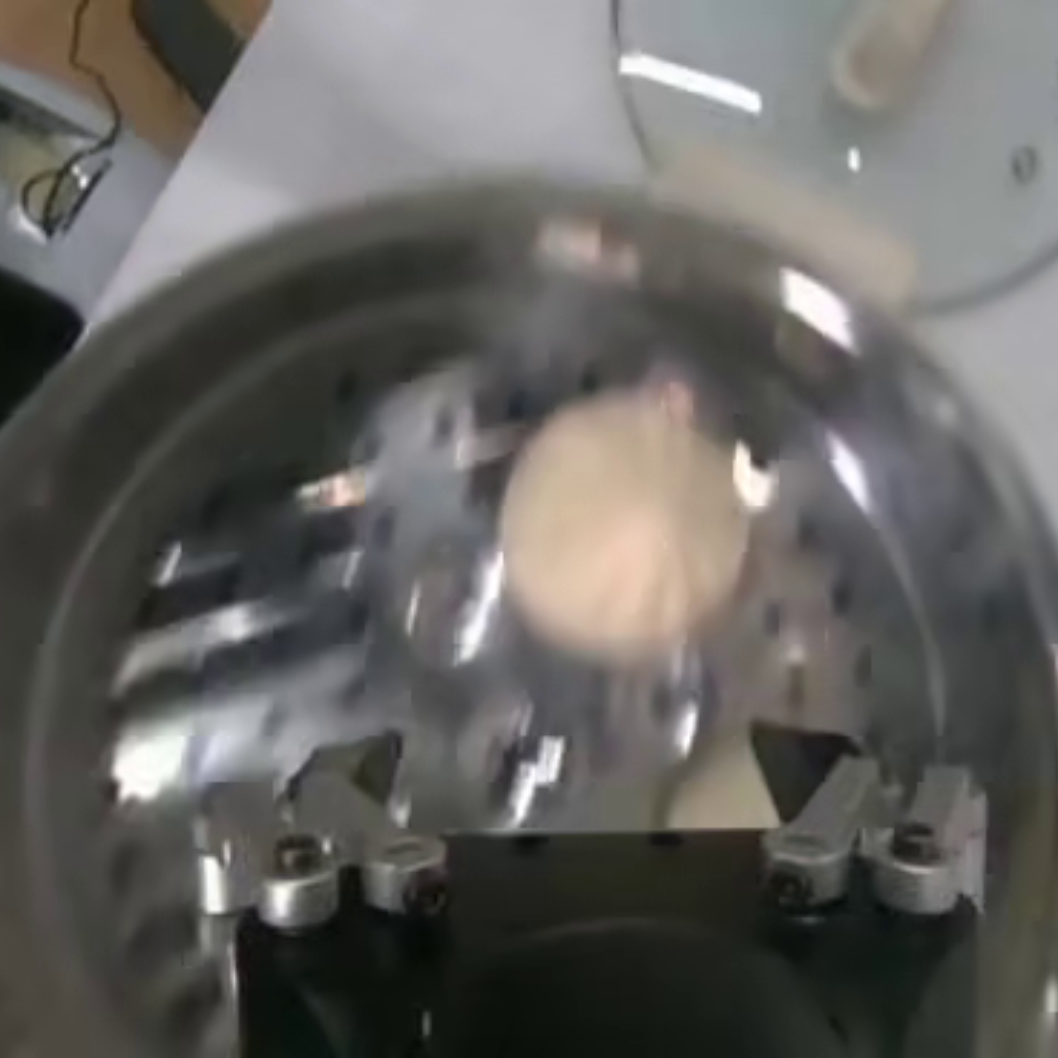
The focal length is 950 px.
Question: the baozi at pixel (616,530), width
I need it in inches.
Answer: It's about 2.8 inches across.

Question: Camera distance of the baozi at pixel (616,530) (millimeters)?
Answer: Roughly 266 millimeters.

